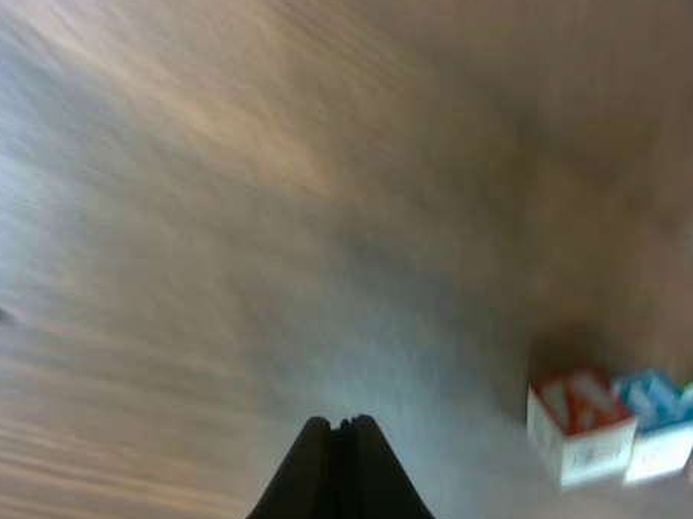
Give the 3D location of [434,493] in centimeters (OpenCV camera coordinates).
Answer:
(4.2, 11.3, 23.6)

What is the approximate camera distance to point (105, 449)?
179 mm

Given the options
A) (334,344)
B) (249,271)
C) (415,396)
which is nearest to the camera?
(249,271)

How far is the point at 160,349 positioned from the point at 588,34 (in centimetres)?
15.8

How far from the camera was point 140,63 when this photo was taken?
0.383ft

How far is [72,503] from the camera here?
191 mm

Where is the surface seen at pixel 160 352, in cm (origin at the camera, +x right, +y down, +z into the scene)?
(-6.1, 3.1, 16.1)

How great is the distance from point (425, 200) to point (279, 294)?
0.179ft

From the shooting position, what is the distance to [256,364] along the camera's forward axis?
0.564 feet

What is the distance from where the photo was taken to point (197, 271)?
149mm

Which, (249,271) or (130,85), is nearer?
(130,85)

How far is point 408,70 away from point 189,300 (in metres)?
0.09

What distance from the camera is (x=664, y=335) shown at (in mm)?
206

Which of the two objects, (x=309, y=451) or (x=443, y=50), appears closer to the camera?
(x=309, y=451)

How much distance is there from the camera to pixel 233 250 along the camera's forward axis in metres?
0.15

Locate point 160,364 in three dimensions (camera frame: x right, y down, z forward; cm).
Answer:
(-6.2, 3.5, 16.4)

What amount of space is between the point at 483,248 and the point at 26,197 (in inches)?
5.30

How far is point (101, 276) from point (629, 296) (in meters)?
0.19

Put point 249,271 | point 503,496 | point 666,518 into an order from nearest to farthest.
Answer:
point 249,271 → point 503,496 → point 666,518

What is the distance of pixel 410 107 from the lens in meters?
0.14

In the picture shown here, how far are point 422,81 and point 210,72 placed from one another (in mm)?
54

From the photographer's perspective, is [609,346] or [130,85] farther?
[609,346]

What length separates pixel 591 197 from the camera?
0.16m
